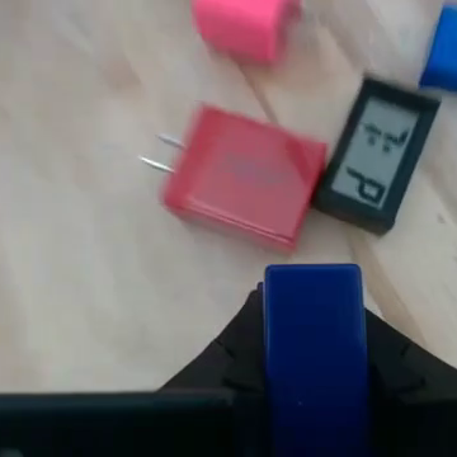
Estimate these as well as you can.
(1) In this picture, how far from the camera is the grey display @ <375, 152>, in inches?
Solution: 6.9
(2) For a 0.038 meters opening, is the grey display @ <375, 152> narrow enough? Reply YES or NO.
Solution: YES
